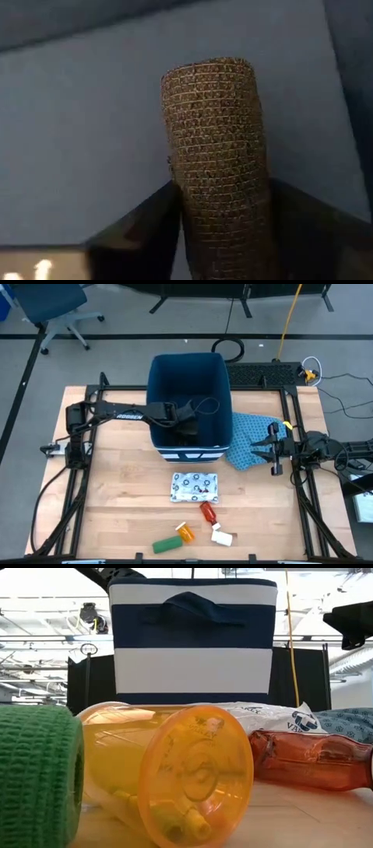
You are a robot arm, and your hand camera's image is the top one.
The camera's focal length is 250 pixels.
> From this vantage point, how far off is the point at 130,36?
It's 15.1 centimeters away.
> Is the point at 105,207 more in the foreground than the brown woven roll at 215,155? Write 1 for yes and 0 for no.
0
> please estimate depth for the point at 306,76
It's roughly 13.4 centimeters from the lens.
